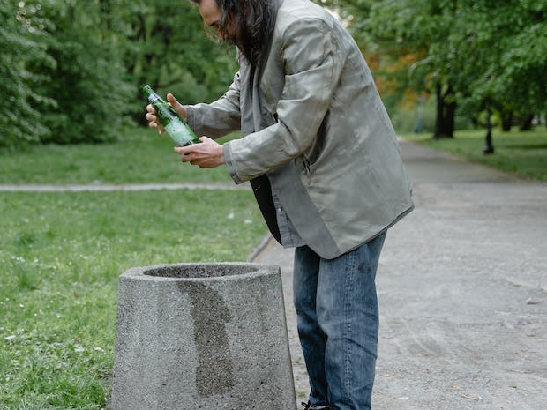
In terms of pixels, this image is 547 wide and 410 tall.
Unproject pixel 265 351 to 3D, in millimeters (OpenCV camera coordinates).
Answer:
(-34, 584, 3417)

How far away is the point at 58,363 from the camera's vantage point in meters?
4.77

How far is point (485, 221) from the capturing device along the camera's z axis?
1178cm

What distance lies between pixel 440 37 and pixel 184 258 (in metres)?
14.7

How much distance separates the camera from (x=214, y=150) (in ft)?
10.8

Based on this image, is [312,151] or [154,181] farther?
[154,181]

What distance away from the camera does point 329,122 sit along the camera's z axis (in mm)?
3379

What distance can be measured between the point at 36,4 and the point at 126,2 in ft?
24.1

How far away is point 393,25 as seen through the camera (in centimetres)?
2260

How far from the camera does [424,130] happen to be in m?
65.7

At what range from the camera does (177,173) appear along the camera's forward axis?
765 inches

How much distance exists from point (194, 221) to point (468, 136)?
40635 mm

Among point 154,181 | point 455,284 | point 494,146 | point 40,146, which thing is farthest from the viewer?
point 494,146

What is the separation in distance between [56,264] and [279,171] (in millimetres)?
4724

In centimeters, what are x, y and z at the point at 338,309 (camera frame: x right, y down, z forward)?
(26, 43, 351)

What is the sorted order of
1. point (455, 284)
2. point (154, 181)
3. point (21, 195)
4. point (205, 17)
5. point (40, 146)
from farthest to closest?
1. point (40, 146)
2. point (154, 181)
3. point (21, 195)
4. point (455, 284)
5. point (205, 17)

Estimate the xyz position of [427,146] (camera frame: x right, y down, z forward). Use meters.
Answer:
(6.70, -2.54, 37.53)

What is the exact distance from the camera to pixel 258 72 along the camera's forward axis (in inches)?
138

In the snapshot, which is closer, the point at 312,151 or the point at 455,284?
the point at 312,151

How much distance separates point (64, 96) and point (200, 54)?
7119 millimetres

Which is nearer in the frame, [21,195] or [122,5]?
[21,195]

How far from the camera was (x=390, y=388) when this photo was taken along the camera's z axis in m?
4.75

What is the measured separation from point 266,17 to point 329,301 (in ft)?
3.86
